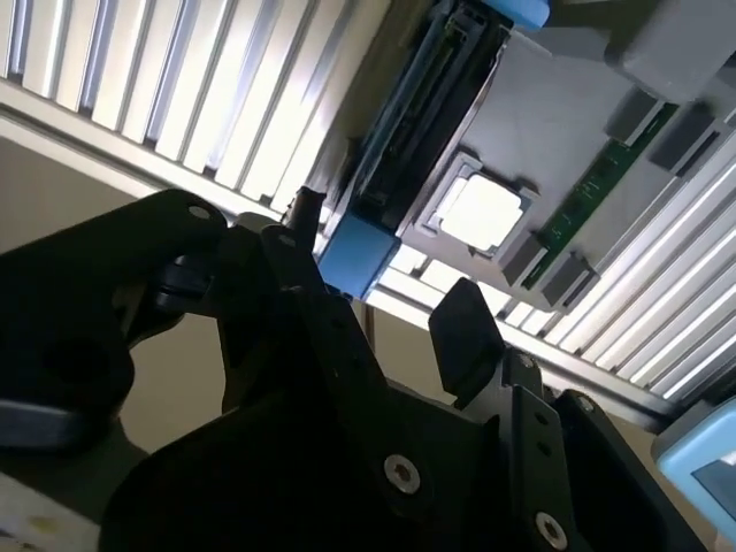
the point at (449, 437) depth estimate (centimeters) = 8.7
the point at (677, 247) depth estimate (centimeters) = 32.0
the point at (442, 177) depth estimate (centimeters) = 28.0
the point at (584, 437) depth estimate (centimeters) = 10.4
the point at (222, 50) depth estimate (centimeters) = 26.7
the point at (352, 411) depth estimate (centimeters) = 7.2
